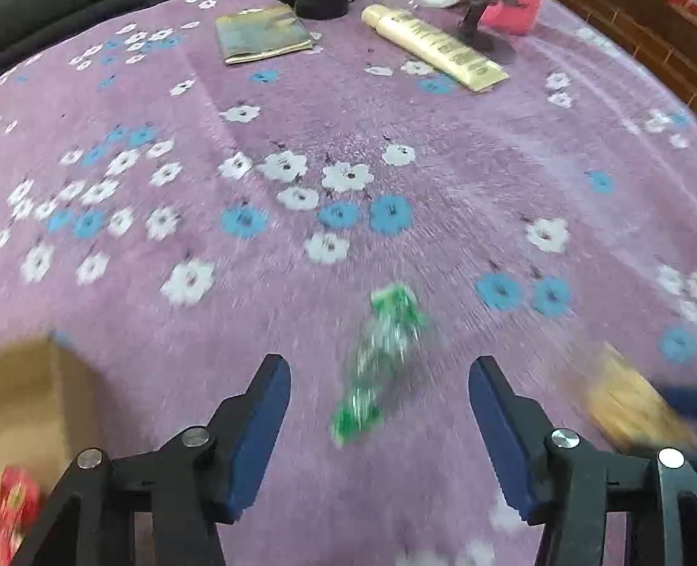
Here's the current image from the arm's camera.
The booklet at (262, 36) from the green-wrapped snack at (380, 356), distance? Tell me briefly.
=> Just about 29.8 centimetres.
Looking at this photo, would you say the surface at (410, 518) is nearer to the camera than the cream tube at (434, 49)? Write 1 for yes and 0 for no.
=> 1
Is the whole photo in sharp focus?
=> No, parts of it are blurred, especially nearer the camera.
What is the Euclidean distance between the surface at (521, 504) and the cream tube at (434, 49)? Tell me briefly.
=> Looks like 31.1 centimetres.
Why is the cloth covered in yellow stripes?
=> The cloth isn't striped; it has a floral pattern.
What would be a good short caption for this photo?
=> Gripper reaching for a wrapped item
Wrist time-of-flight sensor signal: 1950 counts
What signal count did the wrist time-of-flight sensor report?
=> 1950 counts
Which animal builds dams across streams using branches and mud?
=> The beaver
